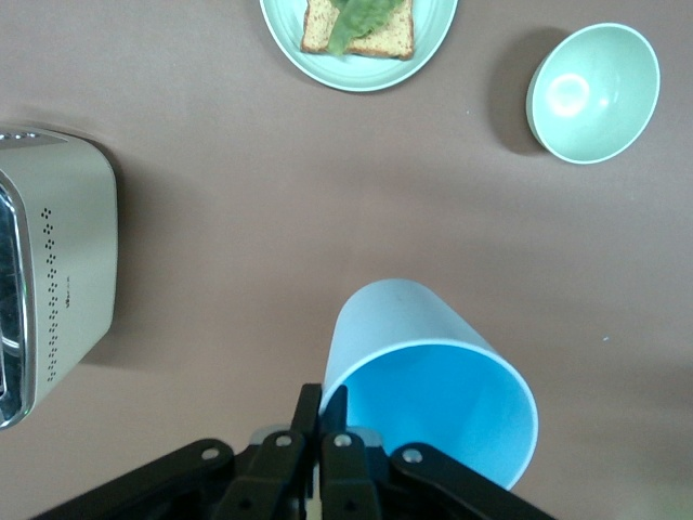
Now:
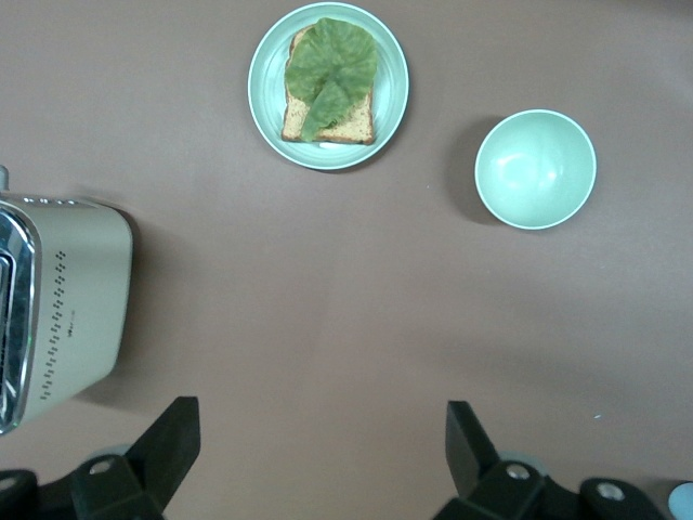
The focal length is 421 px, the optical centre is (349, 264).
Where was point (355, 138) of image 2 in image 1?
[393, 51]
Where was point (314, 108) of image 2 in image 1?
[347, 12]
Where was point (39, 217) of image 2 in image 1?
[11, 167]
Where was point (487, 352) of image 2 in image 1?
[513, 287]
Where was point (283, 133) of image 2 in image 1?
[303, 43]
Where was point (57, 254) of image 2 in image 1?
[43, 212]
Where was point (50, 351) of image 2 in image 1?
[51, 328]
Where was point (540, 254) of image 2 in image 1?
[576, 187]
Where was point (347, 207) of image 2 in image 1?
[376, 136]
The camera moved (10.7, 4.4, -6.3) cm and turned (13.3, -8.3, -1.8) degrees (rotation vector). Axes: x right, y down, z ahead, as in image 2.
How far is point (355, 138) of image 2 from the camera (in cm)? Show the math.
Same point in image 1: (393, 51)
Lens distortion: small
Without the rotation = (393, 51) rotated by (-13.3, 8.3, 1.8) degrees = (455, 161)
Shift in x = 455 - 355 = 100 px
Pixels from centre = 455 - 349 = 106 px
Depth = (focal length * move right - pixels from centre * move ahead) / shift = (421 * 10.7 - 106 * (-6.3)) / 100 = (4504.7 - (-667.8)) / 100 = 5172.5 / 100 = 51.7 cm
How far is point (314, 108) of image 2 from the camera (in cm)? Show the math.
Same point in image 1: (347, 12)
Lens distortion: small
Without the rotation = (347, 12) rotated by (-13.3, 8.3, 1.8) degrees = (412, 130)
Shift in x = 412 - 314 = 98 px
Pixels from centre = 412 - 349 = 63 px
Depth = (focal length * move right - pixels from centre * move ahead) / shift = (421 * 10.7 - 63 * (-6.3)) / 98 = (4504.7 - (-396.9)) / 98 = 4901.6 / 98 = 50.0 cm
